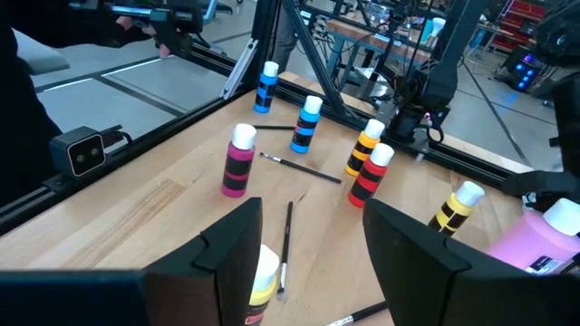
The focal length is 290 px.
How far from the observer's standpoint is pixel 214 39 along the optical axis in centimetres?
337.8

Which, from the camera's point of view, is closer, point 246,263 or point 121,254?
point 246,263

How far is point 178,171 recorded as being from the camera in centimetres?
41.3

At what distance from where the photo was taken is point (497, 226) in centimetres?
49.6

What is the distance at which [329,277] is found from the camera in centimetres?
33.6

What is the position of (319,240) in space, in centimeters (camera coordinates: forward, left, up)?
(37.6, -4.0, -10.2)

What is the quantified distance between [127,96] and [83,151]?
2039 millimetres

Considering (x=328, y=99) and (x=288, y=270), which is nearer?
(x=288, y=270)

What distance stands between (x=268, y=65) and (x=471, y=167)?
18.50 inches

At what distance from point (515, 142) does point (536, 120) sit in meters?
1.315

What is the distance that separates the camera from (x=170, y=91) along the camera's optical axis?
7.556ft

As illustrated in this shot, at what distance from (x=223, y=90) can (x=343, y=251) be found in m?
0.426

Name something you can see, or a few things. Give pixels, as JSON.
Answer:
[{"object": "yellow bottle", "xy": [263, 277]}]

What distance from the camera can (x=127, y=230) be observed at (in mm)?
320

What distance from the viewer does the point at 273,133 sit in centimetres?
55.8

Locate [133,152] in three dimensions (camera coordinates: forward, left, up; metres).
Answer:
(0.415, 0.219, 0.011)

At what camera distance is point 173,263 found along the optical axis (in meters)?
0.061

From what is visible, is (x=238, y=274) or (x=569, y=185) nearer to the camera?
(x=238, y=274)
